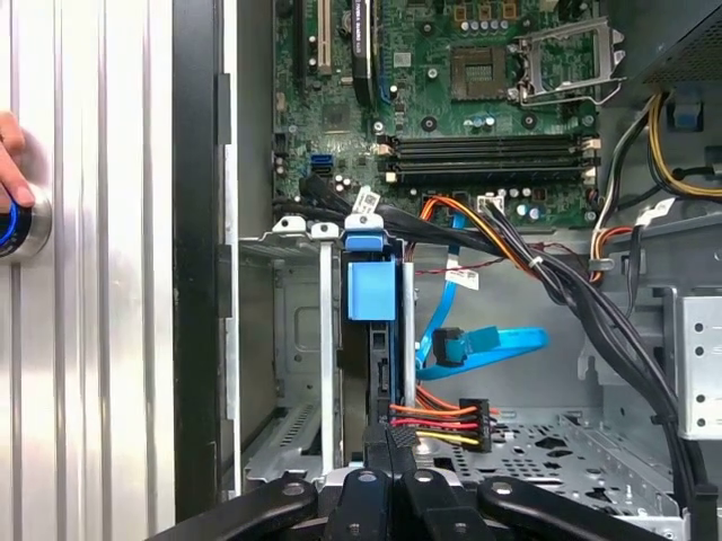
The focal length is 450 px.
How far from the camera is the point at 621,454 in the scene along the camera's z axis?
272 millimetres

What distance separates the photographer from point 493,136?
330 millimetres

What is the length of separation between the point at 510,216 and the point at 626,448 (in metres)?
0.17

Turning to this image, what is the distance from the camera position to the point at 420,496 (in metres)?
0.10

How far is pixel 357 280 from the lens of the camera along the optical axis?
202 mm

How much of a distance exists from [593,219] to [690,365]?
0.17 metres

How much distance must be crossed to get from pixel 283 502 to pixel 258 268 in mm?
231

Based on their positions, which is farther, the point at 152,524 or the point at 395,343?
the point at 152,524

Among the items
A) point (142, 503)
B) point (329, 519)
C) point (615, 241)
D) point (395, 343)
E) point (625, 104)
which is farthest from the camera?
point (142, 503)

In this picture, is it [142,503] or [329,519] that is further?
[142,503]

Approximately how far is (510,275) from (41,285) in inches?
15.52

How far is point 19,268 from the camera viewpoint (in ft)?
1.25

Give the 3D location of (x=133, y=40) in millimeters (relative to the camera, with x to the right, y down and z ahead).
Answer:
(-192, -202, 379)

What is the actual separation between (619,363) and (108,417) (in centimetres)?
38.2

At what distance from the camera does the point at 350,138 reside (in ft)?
1.13

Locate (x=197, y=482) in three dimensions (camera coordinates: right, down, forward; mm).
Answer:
(-68, 88, 189)

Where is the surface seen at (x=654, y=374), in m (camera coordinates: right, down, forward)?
(0.150, 0.050, 0.224)

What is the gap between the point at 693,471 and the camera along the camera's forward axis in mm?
204

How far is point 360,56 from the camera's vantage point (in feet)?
0.91

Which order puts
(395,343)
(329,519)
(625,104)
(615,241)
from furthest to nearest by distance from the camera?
1. (625,104)
2. (615,241)
3. (395,343)
4. (329,519)

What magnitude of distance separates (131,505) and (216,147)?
334 millimetres

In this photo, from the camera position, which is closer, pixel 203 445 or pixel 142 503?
pixel 203 445

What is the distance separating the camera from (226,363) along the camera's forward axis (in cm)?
19.5
